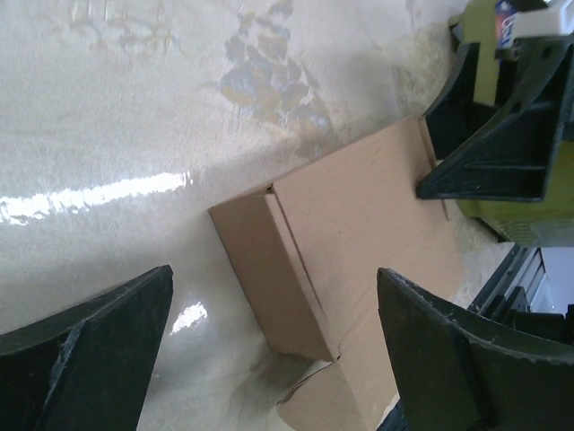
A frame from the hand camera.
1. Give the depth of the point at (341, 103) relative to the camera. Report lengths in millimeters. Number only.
294
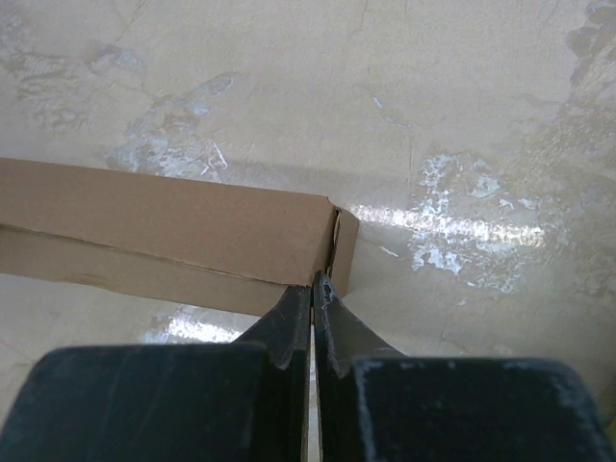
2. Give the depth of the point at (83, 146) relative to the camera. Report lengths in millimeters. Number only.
290
